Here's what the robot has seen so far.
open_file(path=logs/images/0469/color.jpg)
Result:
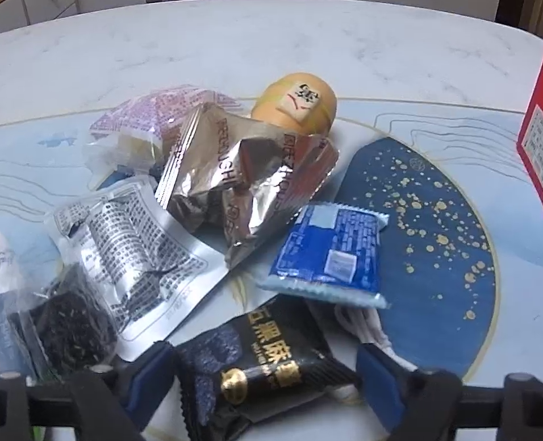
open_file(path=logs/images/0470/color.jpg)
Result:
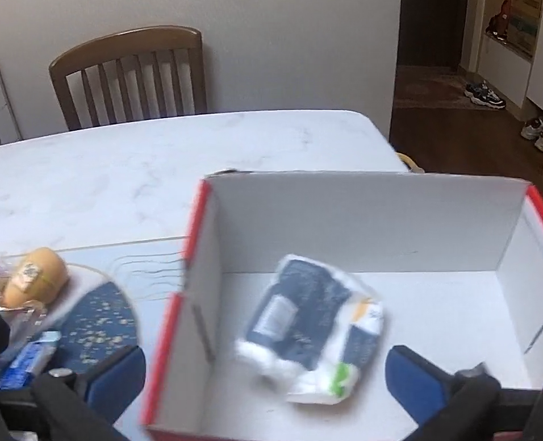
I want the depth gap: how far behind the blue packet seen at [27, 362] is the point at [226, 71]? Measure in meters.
0.955
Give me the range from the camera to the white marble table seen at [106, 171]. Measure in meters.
0.558
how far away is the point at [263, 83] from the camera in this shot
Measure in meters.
1.288
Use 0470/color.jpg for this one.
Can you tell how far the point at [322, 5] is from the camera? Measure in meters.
1.142
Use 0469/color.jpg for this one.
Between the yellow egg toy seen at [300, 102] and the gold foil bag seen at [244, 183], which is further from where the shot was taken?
yellow egg toy
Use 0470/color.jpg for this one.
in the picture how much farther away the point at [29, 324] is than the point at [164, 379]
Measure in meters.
0.119
